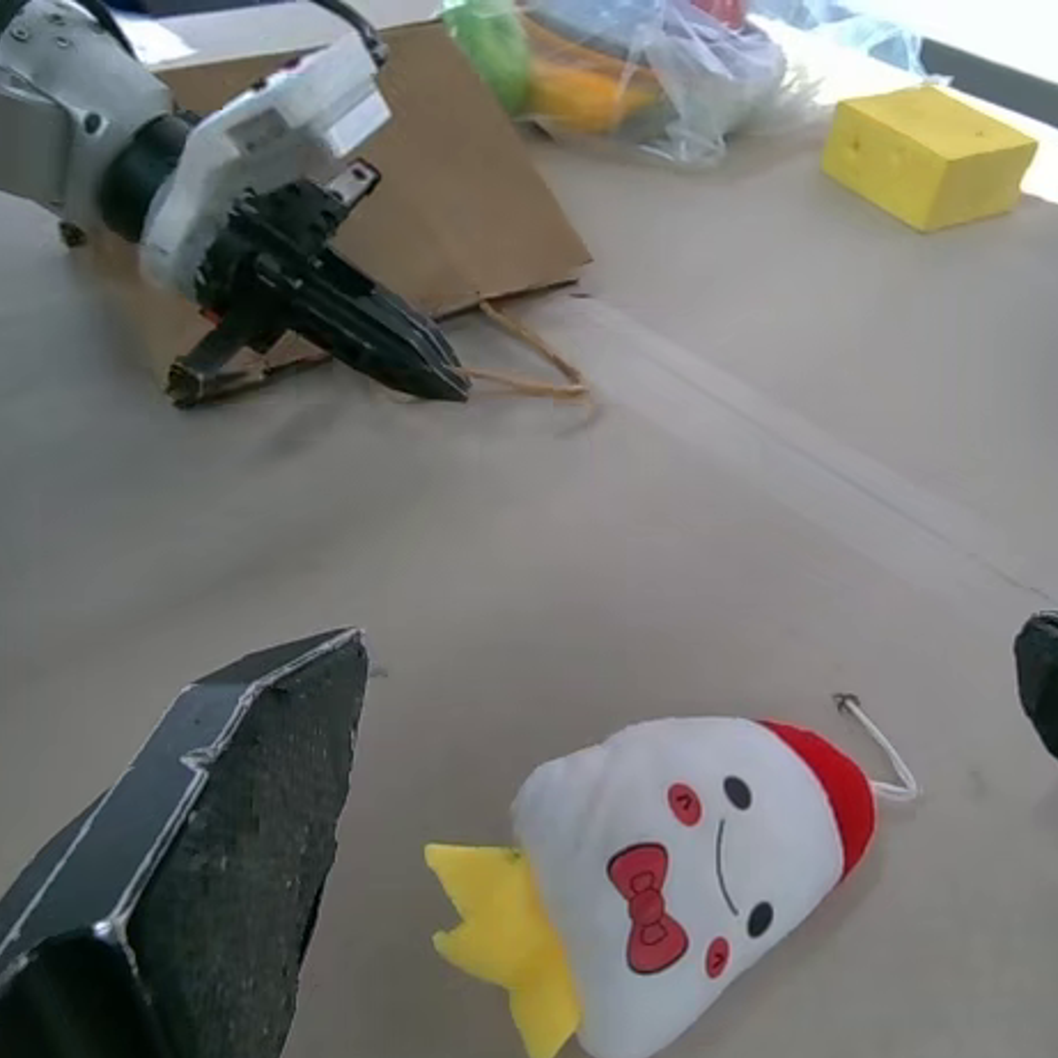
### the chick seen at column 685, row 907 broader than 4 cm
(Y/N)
Y.

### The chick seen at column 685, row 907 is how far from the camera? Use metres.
0.204

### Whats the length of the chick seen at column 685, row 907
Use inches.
4.1

